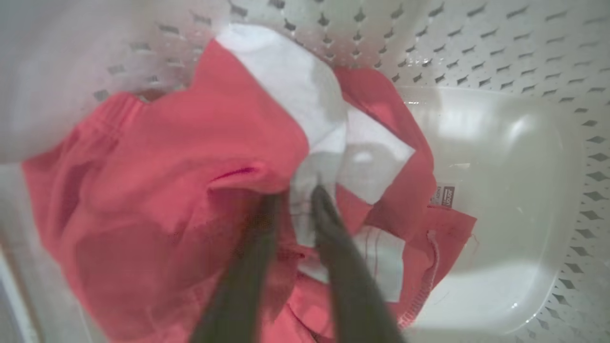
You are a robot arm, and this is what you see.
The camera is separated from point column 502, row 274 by 0.17 meters.
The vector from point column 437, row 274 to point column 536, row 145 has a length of 0.10 meters.
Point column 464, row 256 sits 0.17 meters from the camera.
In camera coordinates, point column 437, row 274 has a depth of 0.16 meters.
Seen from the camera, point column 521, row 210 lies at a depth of 0.16 meters.
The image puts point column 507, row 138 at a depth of 0.15 meters.
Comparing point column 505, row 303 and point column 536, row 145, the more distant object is point column 505, row 303.
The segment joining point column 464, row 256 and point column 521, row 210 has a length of 0.05 meters.
